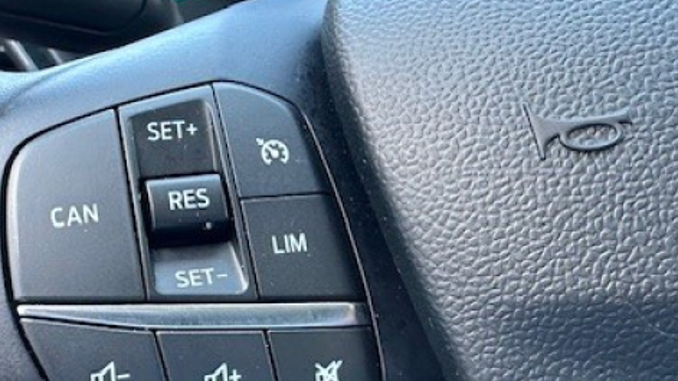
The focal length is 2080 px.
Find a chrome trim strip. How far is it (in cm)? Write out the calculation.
Pixel: (208, 317)
Opposite edges: (17, 314), (369, 317)
Apparent span = sqrt((369 - 17)^2 + (317 - 314)^2) = 352 px
Physical span: about 5.1 cm
Depth = focal length * physical span / apparent span = 2080 * 5.1 / 352 = 30.1 cm
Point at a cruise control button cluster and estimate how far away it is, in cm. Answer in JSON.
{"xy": [183, 250], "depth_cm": 30.7}
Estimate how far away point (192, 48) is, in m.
0.321
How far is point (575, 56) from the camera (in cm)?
30.3
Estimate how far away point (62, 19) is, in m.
0.436
